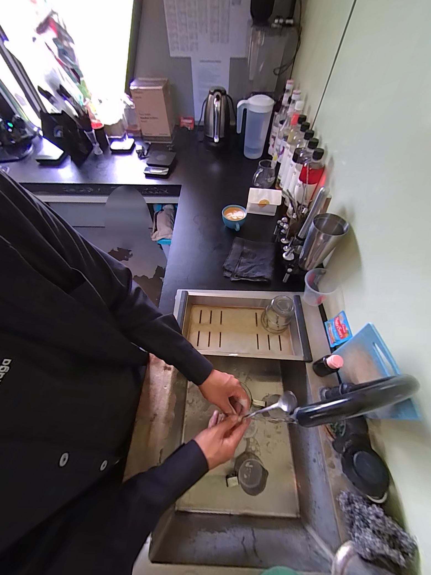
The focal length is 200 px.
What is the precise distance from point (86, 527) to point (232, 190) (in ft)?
3.93

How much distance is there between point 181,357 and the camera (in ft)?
1.38

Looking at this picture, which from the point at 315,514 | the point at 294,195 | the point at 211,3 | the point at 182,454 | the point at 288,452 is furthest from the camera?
the point at 211,3

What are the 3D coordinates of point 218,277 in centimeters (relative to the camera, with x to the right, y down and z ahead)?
(1.0, -3.6, 70.6)

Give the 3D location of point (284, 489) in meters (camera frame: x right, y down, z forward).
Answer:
(0.187, 0.552, 0.552)

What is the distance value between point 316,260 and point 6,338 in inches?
25.78

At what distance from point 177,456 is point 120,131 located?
5.116ft

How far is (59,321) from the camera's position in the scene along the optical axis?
227 mm

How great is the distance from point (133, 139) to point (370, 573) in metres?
1.79

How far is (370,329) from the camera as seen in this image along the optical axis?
0.36 metres

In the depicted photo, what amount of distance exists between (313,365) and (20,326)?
58.4 centimetres

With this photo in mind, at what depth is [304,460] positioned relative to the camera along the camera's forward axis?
20.68 inches

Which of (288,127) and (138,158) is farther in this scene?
(138,158)

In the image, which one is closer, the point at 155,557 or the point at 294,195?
the point at 155,557

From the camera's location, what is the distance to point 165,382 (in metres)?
0.52

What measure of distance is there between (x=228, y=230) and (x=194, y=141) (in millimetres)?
745

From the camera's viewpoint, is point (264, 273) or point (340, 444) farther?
point (264, 273)

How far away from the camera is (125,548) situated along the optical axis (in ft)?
0.85

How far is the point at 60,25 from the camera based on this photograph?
5.415ft

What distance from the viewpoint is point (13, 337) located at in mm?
182

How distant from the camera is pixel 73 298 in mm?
238

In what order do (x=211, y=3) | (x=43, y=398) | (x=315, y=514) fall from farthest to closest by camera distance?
(x=211, y=3), (x=315, y=514), (x=43, y=398)

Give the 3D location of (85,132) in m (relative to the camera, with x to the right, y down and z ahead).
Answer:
(-0.671, -0.799, 1.046)
